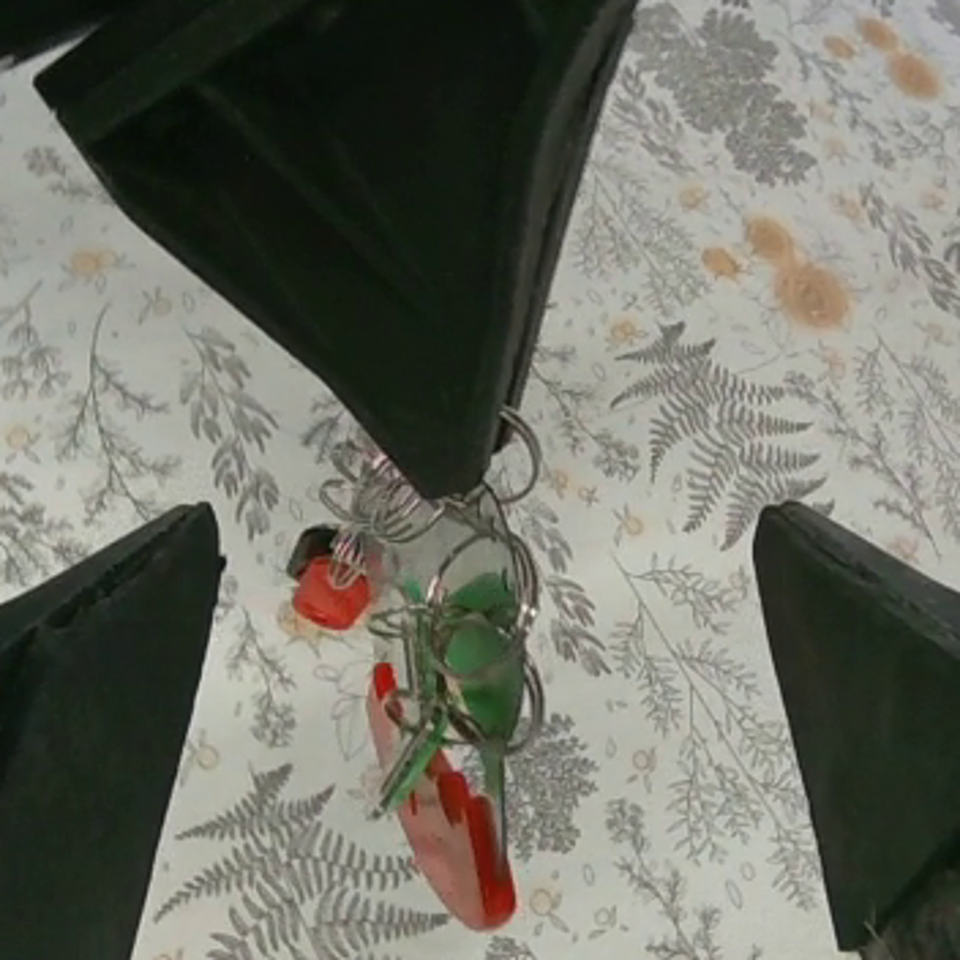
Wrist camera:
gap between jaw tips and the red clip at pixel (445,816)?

61 mm.

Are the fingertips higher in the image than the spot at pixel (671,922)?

Yes.

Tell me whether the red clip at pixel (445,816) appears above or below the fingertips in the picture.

Below.

